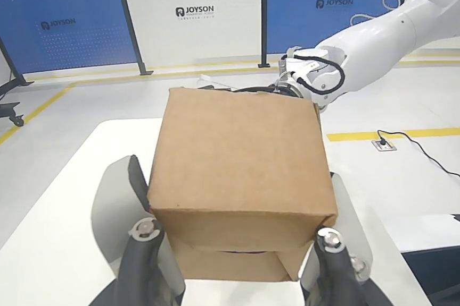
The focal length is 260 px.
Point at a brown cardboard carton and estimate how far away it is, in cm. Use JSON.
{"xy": [233, 132], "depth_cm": 11.8}
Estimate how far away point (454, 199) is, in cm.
126.1
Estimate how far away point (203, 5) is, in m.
2.612
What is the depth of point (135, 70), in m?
3.048
